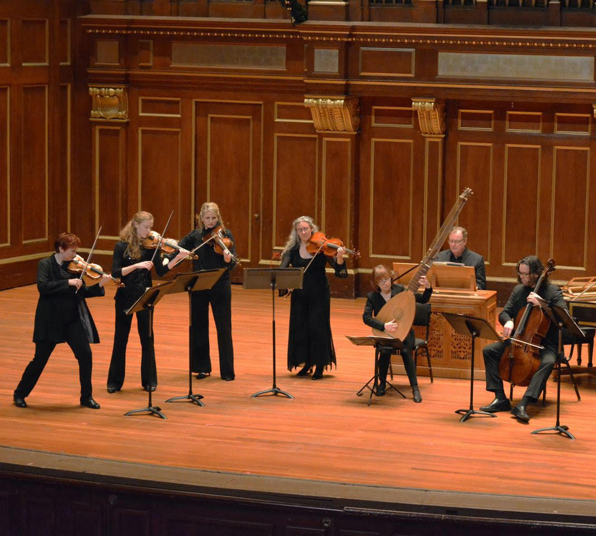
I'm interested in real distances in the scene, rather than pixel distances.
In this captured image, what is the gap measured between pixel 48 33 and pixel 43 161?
1496 mm

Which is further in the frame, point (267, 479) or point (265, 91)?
point (265, 91)

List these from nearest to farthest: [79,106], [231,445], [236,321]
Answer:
[231,445]
[236,321]
[79,106]

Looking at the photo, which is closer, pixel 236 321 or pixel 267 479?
pixel 267 479

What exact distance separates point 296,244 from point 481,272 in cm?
188

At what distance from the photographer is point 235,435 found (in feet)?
46.7

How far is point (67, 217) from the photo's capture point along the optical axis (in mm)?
25719

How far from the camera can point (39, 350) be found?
15.2 meters

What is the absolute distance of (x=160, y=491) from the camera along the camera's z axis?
24.0 ft

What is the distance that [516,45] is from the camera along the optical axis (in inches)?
848

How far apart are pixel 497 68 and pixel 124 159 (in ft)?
17.6

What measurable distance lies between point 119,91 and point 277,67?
6.83 feet

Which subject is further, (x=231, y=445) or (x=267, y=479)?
(x=231, y=445)

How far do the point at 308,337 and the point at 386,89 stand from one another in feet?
19.8

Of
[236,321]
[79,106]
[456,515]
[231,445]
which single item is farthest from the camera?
[79,106]

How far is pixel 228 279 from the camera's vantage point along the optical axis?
17141mm

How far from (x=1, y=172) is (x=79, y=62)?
2.12m

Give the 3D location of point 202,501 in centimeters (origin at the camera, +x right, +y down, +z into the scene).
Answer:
(-32, 79, 730)

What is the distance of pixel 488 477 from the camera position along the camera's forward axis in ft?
41.1

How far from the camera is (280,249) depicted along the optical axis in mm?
24266

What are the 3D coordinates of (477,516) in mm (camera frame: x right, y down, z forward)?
(576, 796, 6926)

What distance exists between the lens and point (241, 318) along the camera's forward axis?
71.7 ft

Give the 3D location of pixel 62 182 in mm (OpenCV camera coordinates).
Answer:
(-2780, -1008, 25562)
